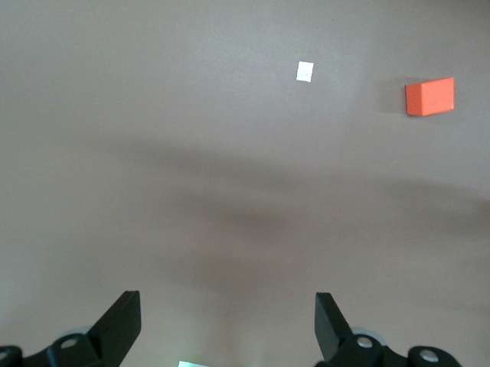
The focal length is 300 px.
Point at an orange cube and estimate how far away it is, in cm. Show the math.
Pixel: (429, 97)
Endpoints: (428, 81), (433, 113)
Size in the image = √((433 − 428)² + (113 − 81)²) = 32 px
Real size ≈ 4.9 cm
Distance from the camera = focal length × real size ÷ size in the image = 300 × 4.9 ÷ 32 = 45.9 cm
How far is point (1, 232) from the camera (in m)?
0.56
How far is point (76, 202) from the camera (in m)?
0.55
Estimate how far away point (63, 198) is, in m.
0.55
